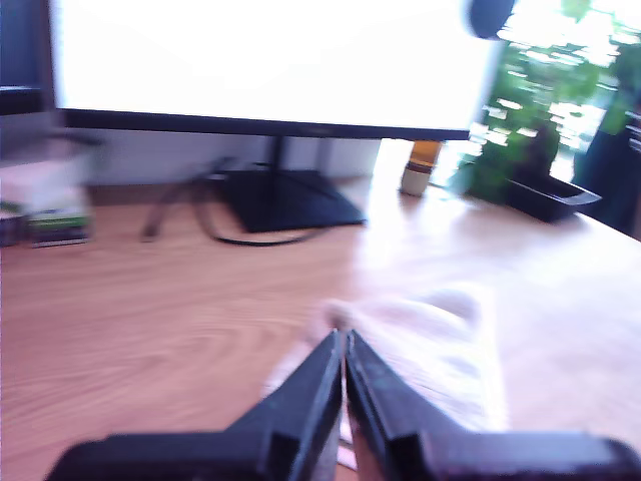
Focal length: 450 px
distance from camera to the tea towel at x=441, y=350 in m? about 0.378 metres
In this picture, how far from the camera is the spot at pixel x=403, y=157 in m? about 0.733 metres
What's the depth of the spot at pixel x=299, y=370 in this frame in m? about 0.105 metres
